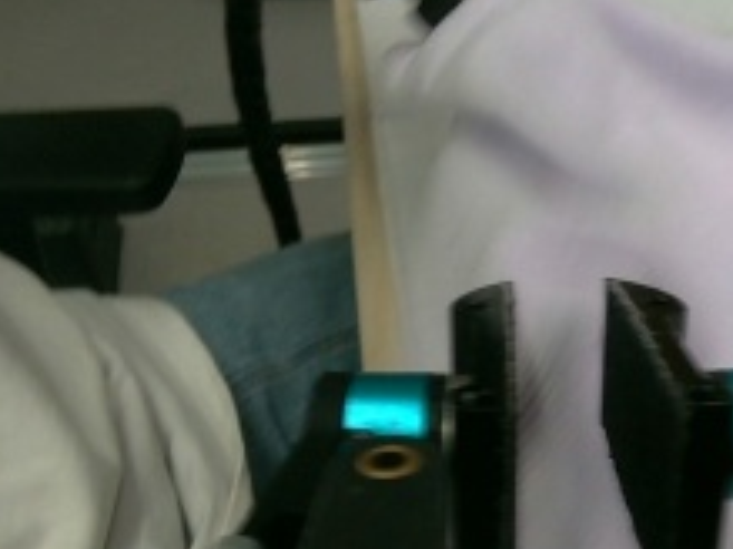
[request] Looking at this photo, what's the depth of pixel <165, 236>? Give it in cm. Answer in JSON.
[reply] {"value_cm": 136}
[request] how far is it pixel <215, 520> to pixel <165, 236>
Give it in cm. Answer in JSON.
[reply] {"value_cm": 111}
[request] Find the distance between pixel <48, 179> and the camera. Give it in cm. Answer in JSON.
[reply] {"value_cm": 44}
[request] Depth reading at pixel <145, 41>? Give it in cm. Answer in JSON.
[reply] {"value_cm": 188}
